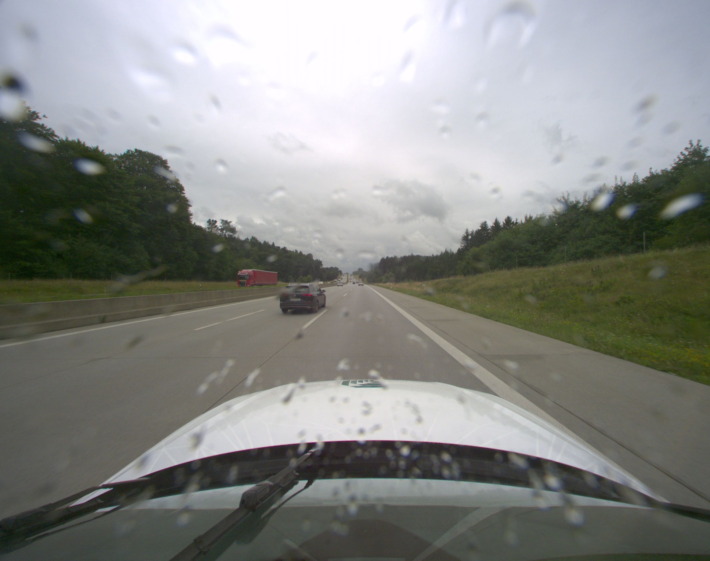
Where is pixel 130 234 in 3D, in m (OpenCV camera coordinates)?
(-40.32, -7.71, 46.71)

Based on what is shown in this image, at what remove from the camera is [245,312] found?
13.4 m

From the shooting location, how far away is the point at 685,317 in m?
7.60

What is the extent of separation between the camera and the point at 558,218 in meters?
35.8

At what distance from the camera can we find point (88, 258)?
133 feet

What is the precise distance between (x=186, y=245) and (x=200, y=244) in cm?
308

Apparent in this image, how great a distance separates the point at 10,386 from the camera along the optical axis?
4.00 m

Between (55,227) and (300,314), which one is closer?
(300,314)

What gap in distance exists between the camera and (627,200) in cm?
2946

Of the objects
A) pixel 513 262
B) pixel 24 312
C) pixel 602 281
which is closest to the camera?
pixel 24 312

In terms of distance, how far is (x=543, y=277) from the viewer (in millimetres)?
18575

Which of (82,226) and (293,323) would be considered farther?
(82,226)

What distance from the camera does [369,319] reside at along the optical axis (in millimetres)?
10411

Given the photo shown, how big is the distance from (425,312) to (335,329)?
18.4ft

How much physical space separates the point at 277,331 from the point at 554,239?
38.3 metres

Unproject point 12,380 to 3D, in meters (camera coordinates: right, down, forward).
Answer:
(-5.58, 1.60, 4.27)

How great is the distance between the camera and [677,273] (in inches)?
422

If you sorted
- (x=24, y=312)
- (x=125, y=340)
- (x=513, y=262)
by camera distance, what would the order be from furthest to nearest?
1. (x=513, y=262)
2. (x=24, y=312)
3. (x=125, y=340)

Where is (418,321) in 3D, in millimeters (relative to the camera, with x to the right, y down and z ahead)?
(2175, 1553, 9835)

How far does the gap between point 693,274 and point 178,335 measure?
17953 millimetres

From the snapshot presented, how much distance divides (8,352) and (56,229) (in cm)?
5041

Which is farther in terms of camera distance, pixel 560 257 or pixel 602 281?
pixel 560 257

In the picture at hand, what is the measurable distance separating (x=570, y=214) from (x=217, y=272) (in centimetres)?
7992
